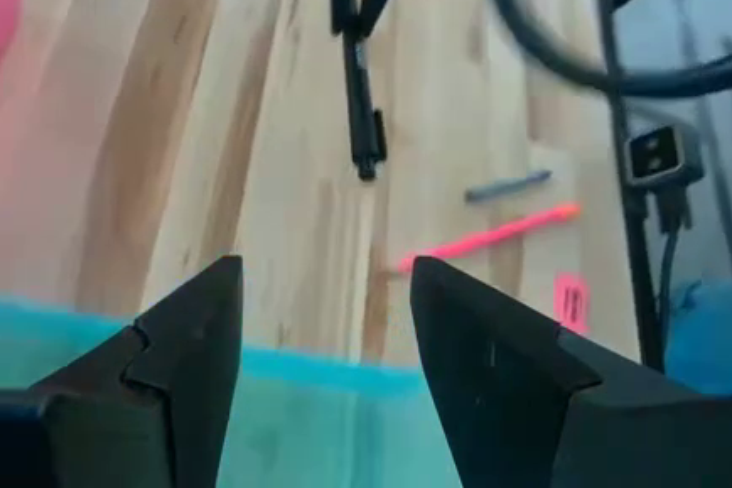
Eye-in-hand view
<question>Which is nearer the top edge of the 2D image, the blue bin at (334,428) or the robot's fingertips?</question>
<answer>the robot's fingertips</answer>
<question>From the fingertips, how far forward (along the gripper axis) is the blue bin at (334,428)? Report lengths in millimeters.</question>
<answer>145</answer>
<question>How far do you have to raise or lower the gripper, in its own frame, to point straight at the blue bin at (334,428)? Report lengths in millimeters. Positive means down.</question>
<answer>175</answer>
